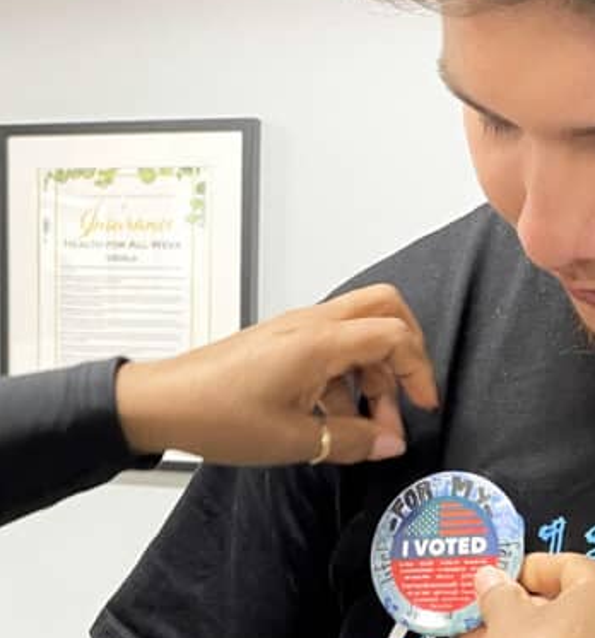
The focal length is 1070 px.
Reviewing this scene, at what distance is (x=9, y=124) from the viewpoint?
1.56m

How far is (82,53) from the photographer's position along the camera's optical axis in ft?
5.03

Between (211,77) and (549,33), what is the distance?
97cm

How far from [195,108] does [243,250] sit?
0.21m

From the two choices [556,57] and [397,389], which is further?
[397,389]

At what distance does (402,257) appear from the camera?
33.4 inches

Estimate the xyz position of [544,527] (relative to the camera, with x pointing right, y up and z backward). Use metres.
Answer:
(0.16, -0.14, -0.71)

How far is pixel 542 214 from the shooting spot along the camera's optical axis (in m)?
0.61

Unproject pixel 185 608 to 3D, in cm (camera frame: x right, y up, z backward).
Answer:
(-9, -22, -81)

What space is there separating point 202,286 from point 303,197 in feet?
0.61

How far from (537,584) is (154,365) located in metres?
0.28

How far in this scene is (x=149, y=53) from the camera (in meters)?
1.51

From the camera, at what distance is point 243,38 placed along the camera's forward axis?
1476 mm

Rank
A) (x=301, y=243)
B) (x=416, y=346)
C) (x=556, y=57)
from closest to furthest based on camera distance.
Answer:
1. (x=556, y=57)
2. (x=416, y=346)
3. (x=301, y=243)

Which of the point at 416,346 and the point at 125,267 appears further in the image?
the point at 125,267

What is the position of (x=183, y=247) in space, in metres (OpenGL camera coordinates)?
(-0.16, 0.10, -1.50)

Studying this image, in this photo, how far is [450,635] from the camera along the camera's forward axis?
28.0 inches

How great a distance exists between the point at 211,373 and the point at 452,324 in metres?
0.21

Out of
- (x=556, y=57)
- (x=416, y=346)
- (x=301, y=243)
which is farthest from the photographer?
(x=301, y=243)

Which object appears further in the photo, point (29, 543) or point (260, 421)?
point (29, 543)

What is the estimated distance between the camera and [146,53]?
1.51 meters

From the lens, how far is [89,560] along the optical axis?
159 cm

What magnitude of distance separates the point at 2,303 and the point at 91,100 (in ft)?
1.07
